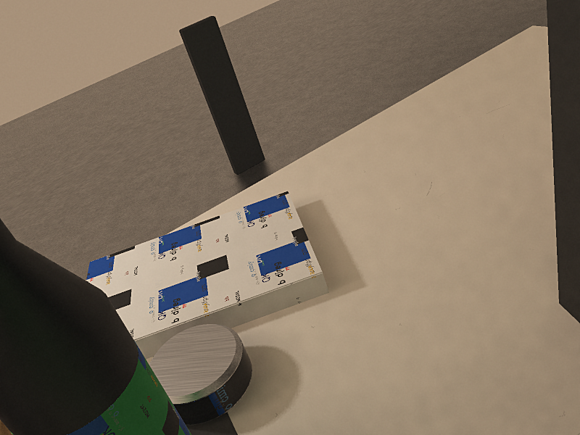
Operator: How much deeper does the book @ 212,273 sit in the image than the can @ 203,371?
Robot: The distance from the camera to the book @ 212,273 exceeds that to the can @ 203,371 by 0.125m.
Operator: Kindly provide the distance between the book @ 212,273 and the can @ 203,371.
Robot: The direct distance between the book @ 212,273 and the can @ 203,371 works out to 0.142m.
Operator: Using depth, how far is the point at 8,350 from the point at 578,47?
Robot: The point at 578,47 lies at a distance from the point at 8,350 of about 0.334m.
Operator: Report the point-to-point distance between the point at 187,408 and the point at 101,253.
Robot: Between the point at 187,408 and the point at 101,253, the distance is 1.929m.
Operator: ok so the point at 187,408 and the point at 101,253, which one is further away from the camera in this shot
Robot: Of the pair the point at 187,408 and the point at 101,253, the one farther out is the point at 101,253.
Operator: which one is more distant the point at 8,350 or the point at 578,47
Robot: Of the two, the point at 8,350 and the point at 578,47, the farther is the point at 578,47.
